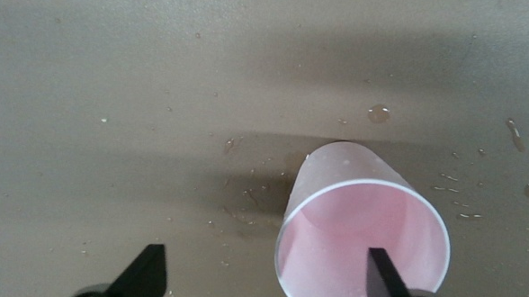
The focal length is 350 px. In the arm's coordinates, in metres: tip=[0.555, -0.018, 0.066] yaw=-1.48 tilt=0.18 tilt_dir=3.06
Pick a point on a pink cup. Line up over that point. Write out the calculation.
Pink cup: pixel (315, 247)
Where the gripper would land: (276, 197)
Offset right in the image ≈ 0.025 m
Offset up in the image ≈ -0.015 m
Image right, in the arm's axes = (cos(yaw), sin(yaw)) = (cos(-1.48), sin(-1.48)) = (0.091, -0.996)
Image up, in the arm's axes = (-sin(yaw), cos(yaw)) = (0.996, 0.091)
Move = offset right × image right + offset up × image up = 0.025 × (0.091, -0.996) + (-0.015) × (0.996, 0.091) = (-0.013, -0.026) m
Goal = tip + move = (0.555, -0.018) + (-0.013, -0.026) = (0.542, -0.044) m
Length of the move = √((-0.013)² + (-0.026)²) = 0.029 m
Lined up to begin with (within 0.02 m)? 0.029 ≥ 0.02, so no
